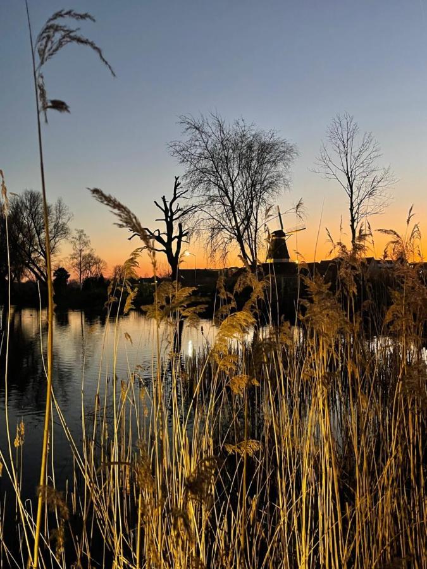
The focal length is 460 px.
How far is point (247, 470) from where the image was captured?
377cm

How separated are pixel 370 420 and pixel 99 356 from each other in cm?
839

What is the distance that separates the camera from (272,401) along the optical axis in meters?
2.09

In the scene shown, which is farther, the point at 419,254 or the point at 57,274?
the point at 57,274

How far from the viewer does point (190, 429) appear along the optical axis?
16.6ft

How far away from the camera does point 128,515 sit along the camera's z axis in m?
3.03

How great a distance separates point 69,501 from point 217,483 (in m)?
1.14

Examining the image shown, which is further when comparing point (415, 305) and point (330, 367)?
point (330, 367)

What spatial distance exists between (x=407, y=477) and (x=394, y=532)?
60 centimetres

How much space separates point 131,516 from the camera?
2992 mm

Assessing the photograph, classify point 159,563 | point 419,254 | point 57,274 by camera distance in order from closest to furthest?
point 159,563, point 419,254, point 57,274

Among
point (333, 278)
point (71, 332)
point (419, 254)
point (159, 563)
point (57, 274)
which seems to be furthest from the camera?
point (57, 274)

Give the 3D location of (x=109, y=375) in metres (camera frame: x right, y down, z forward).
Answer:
(-1.76, 1.55, 7.75)

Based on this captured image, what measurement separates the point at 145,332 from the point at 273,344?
41.3 ft

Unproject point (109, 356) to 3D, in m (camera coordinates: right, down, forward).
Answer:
(-2.19, 1.52, 9.65)

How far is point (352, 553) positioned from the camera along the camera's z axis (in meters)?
2.28

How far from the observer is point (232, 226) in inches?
799

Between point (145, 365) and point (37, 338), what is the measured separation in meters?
5.68

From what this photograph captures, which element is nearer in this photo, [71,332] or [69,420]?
[69,420]

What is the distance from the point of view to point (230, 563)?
2109mm

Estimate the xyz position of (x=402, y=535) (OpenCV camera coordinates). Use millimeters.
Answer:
(773, 1025, 1865)

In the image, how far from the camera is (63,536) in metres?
1.20

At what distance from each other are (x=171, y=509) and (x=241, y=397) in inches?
174
